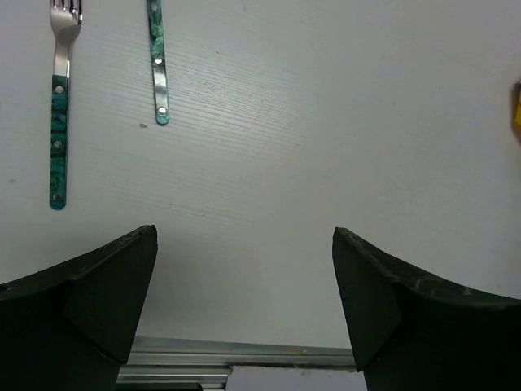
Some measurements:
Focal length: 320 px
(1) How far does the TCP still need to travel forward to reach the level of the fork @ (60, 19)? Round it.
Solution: 21 cm
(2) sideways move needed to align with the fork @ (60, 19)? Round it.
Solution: left by 16 cm
